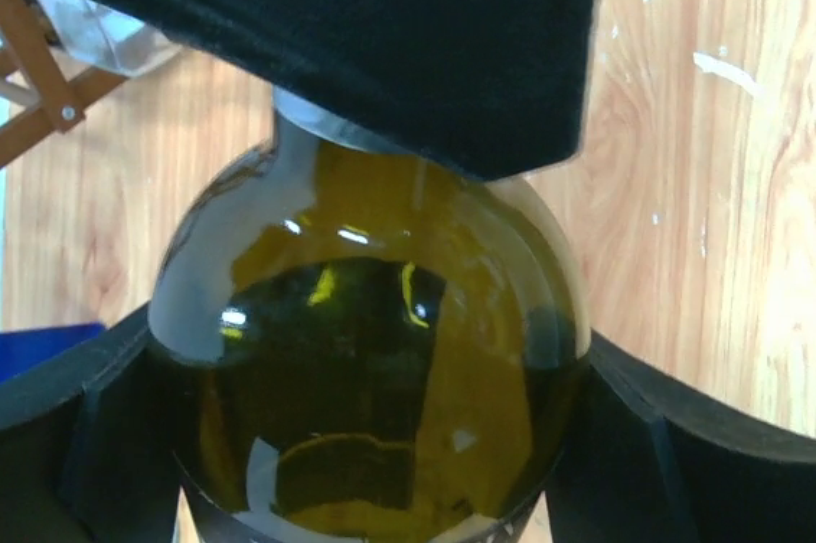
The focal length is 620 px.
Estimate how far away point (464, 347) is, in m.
0.09
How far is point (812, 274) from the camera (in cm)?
26.6
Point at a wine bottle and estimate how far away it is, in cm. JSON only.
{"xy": [365, 316], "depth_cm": 8.3}
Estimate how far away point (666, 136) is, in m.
0.30
